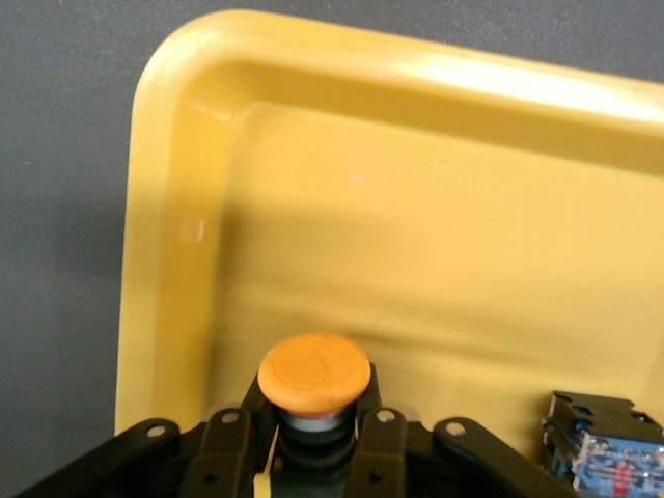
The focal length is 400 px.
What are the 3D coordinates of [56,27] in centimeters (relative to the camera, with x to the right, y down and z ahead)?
(-11.1, -8.9, 15.9)

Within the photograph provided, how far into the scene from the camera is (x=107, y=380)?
0.19 metres

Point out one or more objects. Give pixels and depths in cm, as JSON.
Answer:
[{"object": "orange-capped button", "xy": [312, 374], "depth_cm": 12.6}, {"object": "blue-bodied switch", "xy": [602, 451], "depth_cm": 14.6}]

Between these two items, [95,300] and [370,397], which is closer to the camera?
[370,397]

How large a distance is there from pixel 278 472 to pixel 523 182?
13.6 centimetres

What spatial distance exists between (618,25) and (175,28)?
0.16 m

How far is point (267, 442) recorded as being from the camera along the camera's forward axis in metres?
0.14

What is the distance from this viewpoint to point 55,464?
20.5 cm

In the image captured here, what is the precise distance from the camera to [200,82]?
131 mm

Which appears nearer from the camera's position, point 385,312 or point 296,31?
point 296,31

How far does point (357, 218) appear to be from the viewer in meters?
0.16

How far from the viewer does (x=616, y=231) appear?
156 millimetres

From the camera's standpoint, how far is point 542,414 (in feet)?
0.57

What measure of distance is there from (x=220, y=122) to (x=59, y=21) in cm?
8.1

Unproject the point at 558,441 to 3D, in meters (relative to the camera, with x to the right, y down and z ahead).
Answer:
(0.091, 0.078, 0.162)

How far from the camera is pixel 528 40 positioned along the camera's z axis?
0.476ft

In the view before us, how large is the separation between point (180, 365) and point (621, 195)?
0.19 meters

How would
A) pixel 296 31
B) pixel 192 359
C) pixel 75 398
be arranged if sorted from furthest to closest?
1. pixel 75 398
2. pixel 192 359
3. pixel 296 31
